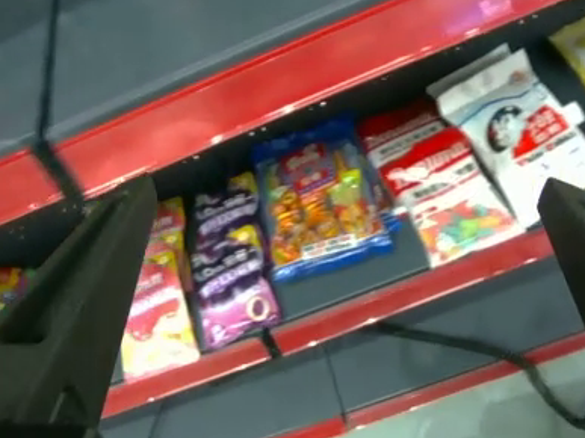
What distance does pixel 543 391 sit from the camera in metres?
0.93

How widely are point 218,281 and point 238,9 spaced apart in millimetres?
447

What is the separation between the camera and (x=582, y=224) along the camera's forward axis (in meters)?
0.10

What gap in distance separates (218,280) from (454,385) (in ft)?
1.74

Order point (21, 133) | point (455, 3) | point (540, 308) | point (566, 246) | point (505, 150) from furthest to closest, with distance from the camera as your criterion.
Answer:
point (540, 308), point (505, 150), point (21, 133), point (455, 3), point (566, 246)

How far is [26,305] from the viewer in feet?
0.28

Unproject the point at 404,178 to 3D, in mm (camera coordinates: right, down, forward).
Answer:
(151, -53, 659)

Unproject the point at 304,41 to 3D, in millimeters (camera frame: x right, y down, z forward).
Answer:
(7, -103, 287)

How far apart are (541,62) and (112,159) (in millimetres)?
673

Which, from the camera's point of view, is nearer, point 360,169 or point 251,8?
point 251,8

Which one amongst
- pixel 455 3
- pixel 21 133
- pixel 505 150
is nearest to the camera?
pixel 455 3

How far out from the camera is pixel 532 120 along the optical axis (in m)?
0.64

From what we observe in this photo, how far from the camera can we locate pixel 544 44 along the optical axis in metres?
0.74

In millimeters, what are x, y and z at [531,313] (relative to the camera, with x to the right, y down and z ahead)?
(463, 183, 939)

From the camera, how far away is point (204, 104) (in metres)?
0.30

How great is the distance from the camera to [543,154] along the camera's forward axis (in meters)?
0.62

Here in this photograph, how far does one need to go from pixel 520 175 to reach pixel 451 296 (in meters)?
0.43

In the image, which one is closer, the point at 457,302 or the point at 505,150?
the point at 505,150

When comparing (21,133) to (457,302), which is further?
(457,302)

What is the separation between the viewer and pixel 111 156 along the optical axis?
0.31 meters

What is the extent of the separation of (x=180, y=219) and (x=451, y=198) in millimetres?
405

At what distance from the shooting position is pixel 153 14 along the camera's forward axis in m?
0.35

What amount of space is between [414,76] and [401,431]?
2.218 ft
